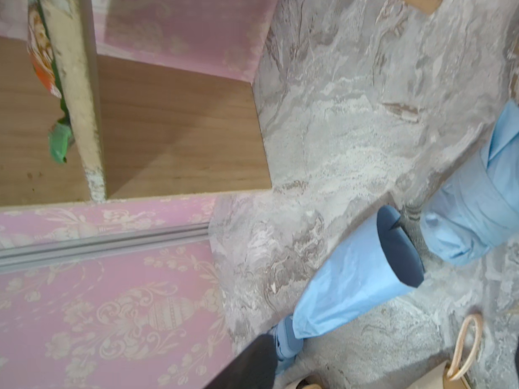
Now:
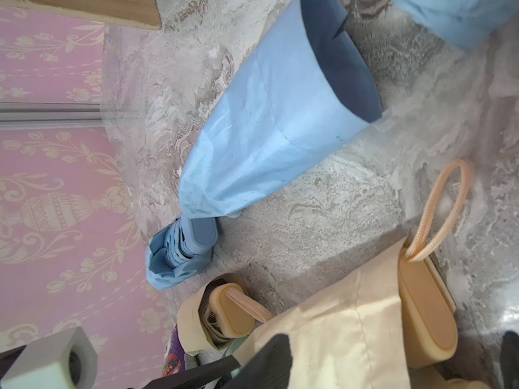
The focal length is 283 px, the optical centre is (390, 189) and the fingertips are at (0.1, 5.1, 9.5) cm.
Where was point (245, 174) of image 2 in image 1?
[338, 311]
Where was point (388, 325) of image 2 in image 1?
out of view
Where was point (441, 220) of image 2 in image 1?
[468, 351]
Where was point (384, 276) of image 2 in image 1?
out of view
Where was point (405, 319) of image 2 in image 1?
out of view
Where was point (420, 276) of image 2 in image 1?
out of view
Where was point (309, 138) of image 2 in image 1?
[380, 296]
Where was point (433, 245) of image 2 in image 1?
[464, 368]
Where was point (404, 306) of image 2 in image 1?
out of view
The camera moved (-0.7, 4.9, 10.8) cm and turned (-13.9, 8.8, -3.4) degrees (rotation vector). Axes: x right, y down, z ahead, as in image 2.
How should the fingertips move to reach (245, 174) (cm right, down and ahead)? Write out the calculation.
In image 1: (338, 311)
Lens distortion: small, but non-square pixels can throw off triangulation
Estimated depth ~ 18.2 cm
Right of the camera = (x - centre x) * depth / focal length = (245 - 390) * 18.2 / 283 = -9.3 cm
Down from the camera = (y - centre y) * depth / focal length = (174 - 189) * 18.2 / 283 = -1.0 cm
Offset = (right, down, depth) - fingertips = (-9.3, -1.0, 18.2) - (0.1, 5.1, 9.5) = (-9.4, -6.1, 8.7) cm
Between the fingers? no
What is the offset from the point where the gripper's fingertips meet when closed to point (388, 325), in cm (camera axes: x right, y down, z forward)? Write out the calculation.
In image 1: out of view, so can't triangulate
Estimated depth ~ 13.2 cm
Right of the camera ~ -0.1 cm
Down from the camera ~ 6.0 cm
Offset = (right, down, depth) - fingertips = (-0.1, 6.0, 13.2) - (0.1, 5.1, 9.5) = (-0.2, 0.9, 3.7) cm
Between the fingers? no
